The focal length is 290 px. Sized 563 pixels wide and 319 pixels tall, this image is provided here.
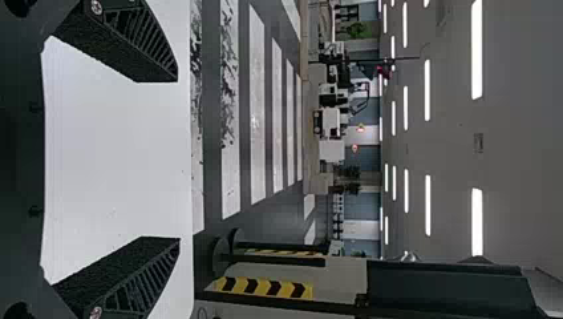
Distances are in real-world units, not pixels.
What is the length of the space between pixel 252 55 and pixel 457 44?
325.2 cm

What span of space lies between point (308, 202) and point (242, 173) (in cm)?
479.9

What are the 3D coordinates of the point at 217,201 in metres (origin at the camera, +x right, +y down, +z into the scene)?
(-0.575, 0.360, 2.408)

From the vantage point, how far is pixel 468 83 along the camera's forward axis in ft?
13.131

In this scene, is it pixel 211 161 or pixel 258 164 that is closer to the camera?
pixel 211 161

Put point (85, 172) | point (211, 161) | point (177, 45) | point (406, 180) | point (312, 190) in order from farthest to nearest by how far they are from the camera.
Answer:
point (406, 180) > point (312, 190) > point (211, 161) > point (177, 45) > point (85, 172)

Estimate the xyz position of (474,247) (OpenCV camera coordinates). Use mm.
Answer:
(2435, 1158, 3692)

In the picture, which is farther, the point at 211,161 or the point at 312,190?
the point at 312,190

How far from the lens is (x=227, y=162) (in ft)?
8.630

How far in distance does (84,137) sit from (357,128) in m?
11.625

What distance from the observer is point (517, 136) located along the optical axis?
9.242 feet

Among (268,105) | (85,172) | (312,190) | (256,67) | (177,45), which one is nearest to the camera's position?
(85,172)

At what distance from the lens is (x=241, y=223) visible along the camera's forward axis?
2.943 m

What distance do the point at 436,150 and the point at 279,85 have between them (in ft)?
10.656

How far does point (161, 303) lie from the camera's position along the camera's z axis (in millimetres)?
523

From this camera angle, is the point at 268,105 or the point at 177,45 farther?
the point at 268,105

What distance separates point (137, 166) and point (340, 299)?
2.185 m

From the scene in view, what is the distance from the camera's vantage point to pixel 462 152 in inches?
164.19

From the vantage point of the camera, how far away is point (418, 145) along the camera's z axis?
6.886 metres

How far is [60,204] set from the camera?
0.343m

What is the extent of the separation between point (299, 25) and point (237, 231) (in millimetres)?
5152

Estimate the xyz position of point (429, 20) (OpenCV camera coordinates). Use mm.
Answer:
(2933, -2815, 5850)

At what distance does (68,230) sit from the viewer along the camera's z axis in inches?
13.89
